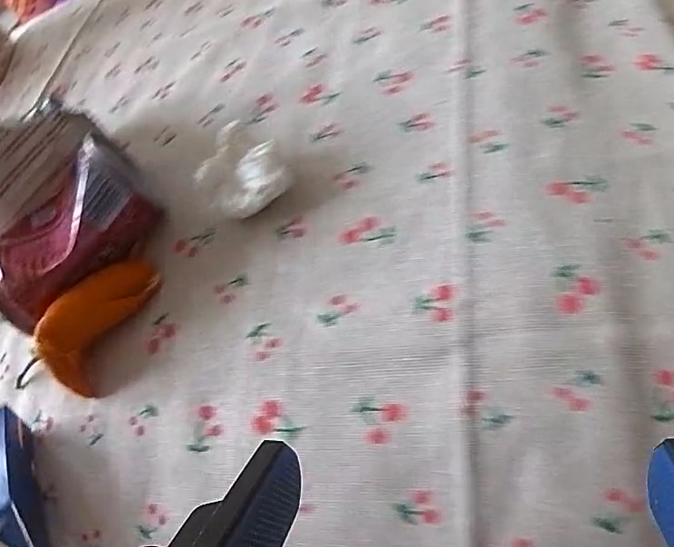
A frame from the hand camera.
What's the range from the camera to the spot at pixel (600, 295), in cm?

17 cm

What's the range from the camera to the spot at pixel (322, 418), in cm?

18 cm

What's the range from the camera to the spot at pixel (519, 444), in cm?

15 cm

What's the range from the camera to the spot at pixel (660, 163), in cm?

19 cm

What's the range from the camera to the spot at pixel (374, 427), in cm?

17 cm

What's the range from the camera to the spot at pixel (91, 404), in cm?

22 cm

